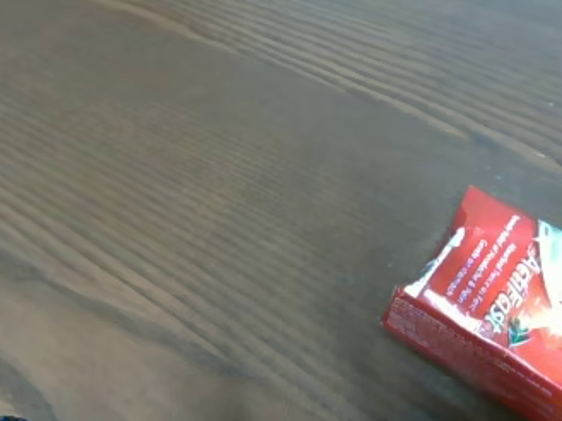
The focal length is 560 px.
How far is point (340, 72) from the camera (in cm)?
34.5
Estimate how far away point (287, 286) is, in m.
0.249
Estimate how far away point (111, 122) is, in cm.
31.6
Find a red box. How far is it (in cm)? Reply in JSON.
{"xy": [523, 312], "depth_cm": 20.2}
